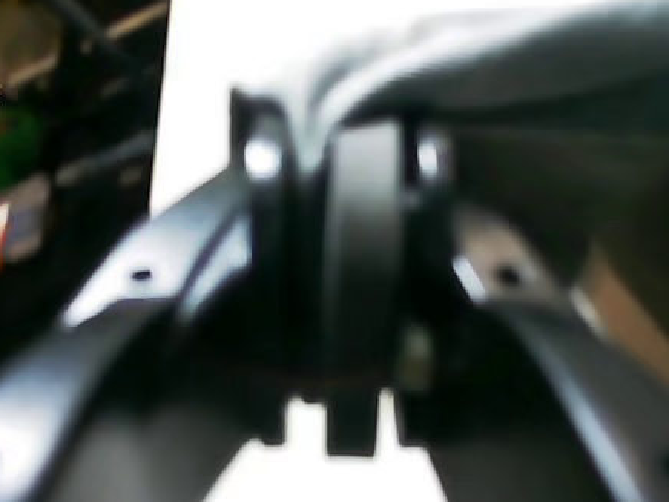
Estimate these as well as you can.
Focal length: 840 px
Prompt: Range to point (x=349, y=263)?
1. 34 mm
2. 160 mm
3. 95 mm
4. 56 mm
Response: 3.

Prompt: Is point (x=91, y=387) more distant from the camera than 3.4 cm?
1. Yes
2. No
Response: 1.

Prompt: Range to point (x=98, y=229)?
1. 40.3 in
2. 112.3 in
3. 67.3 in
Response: 1.

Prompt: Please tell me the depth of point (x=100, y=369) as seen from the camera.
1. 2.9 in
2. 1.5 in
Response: 1.

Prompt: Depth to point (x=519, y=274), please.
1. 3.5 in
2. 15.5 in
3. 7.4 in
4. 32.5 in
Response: 1.

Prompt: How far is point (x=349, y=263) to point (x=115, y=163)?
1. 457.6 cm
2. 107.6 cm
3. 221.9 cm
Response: 2.

